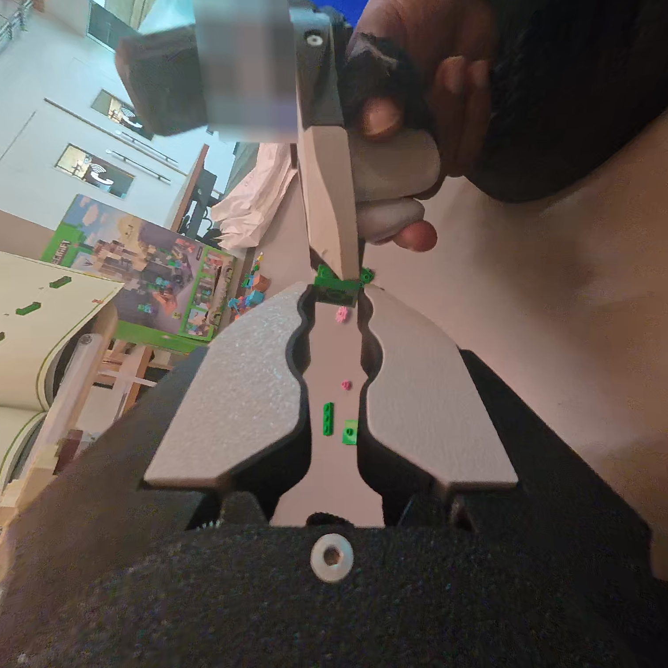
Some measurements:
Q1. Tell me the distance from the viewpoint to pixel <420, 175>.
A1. 13.2 cm

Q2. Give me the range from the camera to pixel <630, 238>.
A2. 14.7 cm

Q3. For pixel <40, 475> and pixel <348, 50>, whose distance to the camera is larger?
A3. pixel <40, 475>

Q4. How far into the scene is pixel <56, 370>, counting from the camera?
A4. 42.2 cm

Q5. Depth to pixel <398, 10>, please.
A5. 15.1 cm

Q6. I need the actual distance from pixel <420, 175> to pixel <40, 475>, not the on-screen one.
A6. 33.6 cm

